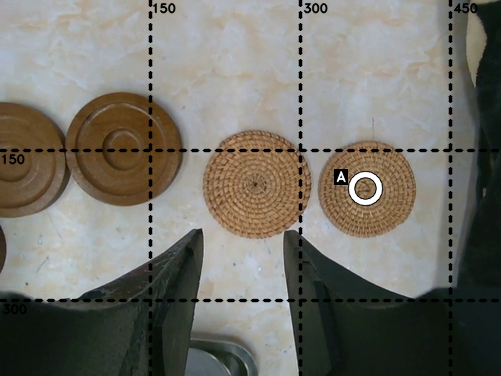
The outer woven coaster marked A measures 10.2 centimeters across.
